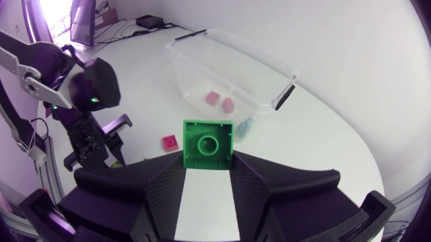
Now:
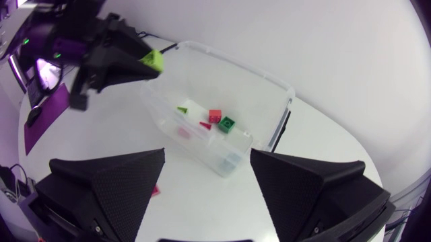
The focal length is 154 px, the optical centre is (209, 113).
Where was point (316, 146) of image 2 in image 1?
[320, 132]
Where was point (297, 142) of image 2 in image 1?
[302, 125]
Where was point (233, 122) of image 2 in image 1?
hidden
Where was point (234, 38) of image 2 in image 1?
[253, 34]
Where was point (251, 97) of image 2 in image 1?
[264, 76]
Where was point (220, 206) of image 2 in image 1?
hidden
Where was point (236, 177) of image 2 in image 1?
[246, 144]
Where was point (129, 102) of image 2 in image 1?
[157, 77]
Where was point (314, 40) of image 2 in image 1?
[321, 39]
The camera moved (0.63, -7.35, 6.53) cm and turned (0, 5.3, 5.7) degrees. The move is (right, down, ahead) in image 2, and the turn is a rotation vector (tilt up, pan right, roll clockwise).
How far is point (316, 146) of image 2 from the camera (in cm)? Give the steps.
Same point in image 1: (320, 132)
Lens distortion: too large to triangulate
Estimated depth ≈ 37.7 cm
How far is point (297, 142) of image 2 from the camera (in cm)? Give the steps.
Same point in image 1: (302, 125)
Lens distortion: too large to triangulate
Estimated depth ≈ 38.8 cm
